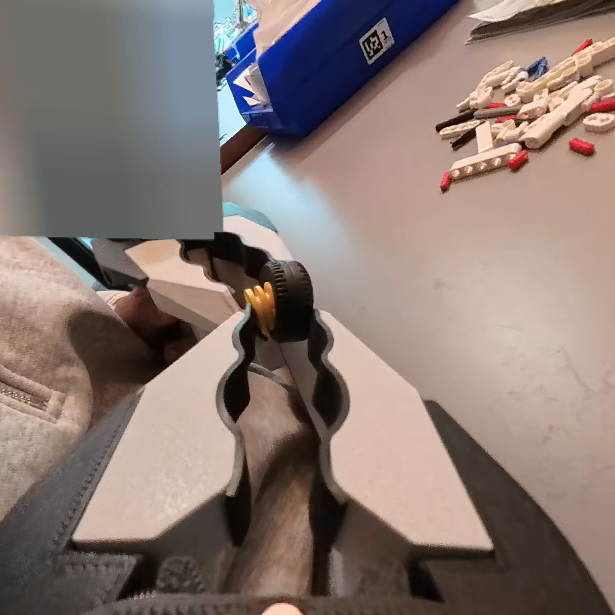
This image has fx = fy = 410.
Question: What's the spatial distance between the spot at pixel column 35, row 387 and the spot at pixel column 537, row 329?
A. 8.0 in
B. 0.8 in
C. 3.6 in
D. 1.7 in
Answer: A

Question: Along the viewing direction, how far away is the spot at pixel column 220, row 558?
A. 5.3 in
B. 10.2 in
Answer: A

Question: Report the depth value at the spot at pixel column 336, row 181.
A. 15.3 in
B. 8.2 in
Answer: A

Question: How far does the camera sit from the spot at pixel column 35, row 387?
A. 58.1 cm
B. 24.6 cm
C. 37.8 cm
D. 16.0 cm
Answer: D

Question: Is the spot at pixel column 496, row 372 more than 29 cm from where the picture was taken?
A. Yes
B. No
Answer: B

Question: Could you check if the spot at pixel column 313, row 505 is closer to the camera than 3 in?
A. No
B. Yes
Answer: A

